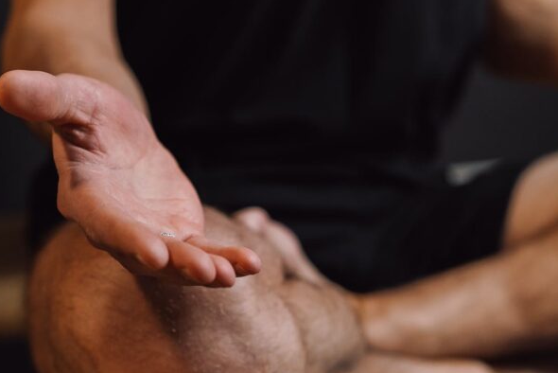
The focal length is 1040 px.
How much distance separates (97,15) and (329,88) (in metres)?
0.36

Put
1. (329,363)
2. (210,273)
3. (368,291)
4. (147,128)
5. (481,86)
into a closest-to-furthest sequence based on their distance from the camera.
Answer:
(210,273) → (147,128) → (329,363) → (368,291) → (481,86)

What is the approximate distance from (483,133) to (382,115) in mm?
1277

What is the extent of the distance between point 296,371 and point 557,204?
519mm

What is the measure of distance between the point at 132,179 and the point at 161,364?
152 mm

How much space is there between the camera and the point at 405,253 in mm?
1208

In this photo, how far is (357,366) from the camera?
94 centimetres

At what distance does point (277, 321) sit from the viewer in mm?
766

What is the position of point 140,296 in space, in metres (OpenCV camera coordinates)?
(-0.10, 0.08, 0.71)

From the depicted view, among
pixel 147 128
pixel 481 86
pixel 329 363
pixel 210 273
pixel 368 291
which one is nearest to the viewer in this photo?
pixel 210 273

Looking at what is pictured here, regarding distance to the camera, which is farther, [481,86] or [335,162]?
[481,86]

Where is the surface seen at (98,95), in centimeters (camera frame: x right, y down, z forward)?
(-11, -5, 61)

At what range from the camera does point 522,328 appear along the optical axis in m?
1.07

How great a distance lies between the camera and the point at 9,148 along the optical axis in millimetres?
1869

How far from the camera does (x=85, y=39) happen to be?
36.4 inches

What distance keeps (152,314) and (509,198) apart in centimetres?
64

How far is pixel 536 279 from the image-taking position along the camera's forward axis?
1.06m

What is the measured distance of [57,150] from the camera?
0.62 metres

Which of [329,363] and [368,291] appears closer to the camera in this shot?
[329,363]

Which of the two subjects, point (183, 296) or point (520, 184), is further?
point (520, 184)

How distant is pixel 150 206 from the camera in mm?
634

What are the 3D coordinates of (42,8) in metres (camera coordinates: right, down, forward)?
(-0.22, -0.17, 0.97)

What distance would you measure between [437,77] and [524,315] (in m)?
0.40
